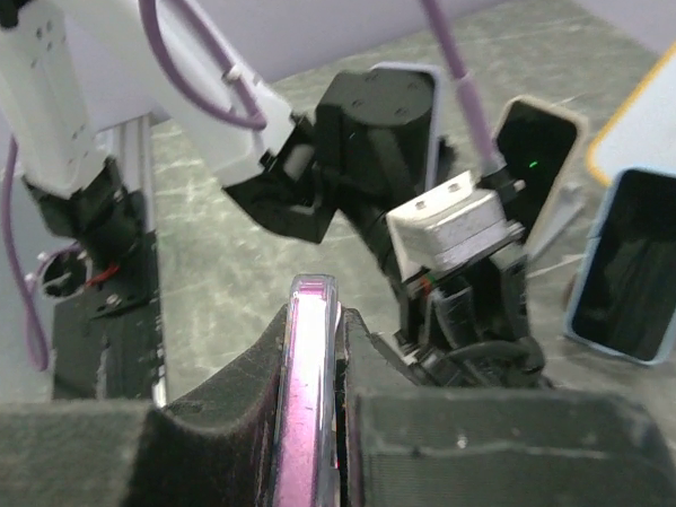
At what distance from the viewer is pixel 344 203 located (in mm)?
356

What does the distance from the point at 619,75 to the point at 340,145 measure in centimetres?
52.1

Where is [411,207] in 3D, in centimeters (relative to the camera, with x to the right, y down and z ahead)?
(3.6, -2.3, 24.4)

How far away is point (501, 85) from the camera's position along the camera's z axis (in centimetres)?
67.3

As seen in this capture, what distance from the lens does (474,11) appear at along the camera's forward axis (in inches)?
31.98

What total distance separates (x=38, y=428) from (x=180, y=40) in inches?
12.04

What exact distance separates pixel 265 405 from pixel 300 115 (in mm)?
306

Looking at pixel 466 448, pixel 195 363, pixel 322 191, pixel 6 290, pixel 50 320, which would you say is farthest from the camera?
pixel 6 290

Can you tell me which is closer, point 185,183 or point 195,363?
point 195,363

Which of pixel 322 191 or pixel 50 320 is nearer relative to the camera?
pixel 322 191

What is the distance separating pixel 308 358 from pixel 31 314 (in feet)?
1.896

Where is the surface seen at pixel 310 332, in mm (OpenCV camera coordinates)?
(-6, 17, 107)

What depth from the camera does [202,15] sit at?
0.997ft

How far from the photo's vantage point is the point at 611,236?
378mm

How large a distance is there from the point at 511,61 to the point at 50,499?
783mm

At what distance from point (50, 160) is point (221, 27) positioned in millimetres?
394

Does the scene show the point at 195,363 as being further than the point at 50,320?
No

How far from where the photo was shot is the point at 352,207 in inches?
13.80

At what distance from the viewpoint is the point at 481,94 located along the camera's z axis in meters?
0.670

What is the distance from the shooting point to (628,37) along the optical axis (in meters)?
0.684

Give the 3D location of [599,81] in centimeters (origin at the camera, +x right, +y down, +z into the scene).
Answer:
(34.4, -22.5, 63.6)

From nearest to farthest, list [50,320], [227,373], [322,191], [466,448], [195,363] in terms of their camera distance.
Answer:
[466,448] → [227,373] → [322,191] → [195,363] → [50,320]

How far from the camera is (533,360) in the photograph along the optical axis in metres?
0.295
